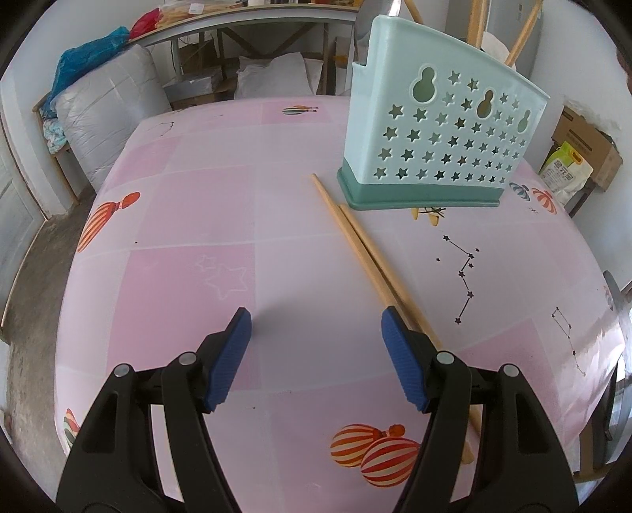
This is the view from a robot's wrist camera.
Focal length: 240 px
How far back from the lens is the pale mint utensil holder at [442, 130] in centimetres? Answer: 14.1 centimeters
Depth of the spot at [385, 96] from the viewer in centimetres? Answer: 11.8 centimeters
Estimate the camera's range to the spot at [505, 160]. Answer in centimetres. Answer: 16.8 centimeters
I need to know: is the spot at [172, 216] over 7 centimeters from the camera? Answer: Yes
The spot at [219, 239] — depth in centimetres? Answer: 15.9 centimeters
Give an estimate of the distance between the spot at [172, 216] and the pale mint utensil holder at [442, 130]. Answer in centimetres. Answer: 21.7 centimeters
What's the range from the camera to the spot at [404, 179] in centimetres? Answer: 17.4 centimeters
